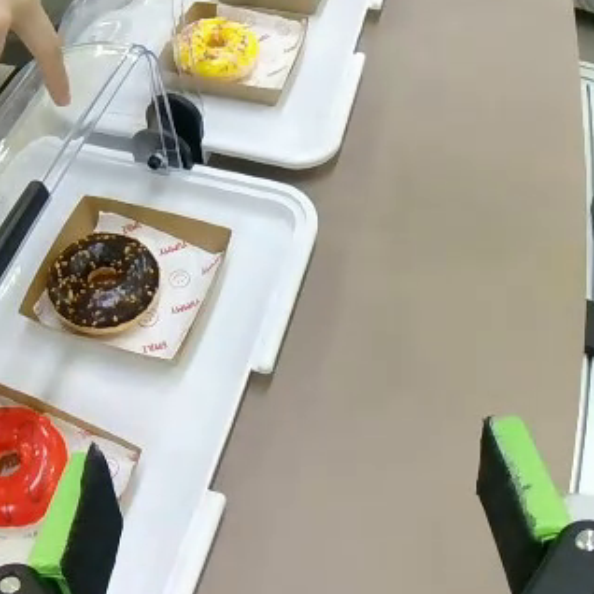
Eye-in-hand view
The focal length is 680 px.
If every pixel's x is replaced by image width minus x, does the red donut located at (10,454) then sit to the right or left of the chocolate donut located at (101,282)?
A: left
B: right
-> B
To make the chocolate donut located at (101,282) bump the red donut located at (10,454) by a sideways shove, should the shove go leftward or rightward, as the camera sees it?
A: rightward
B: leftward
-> B
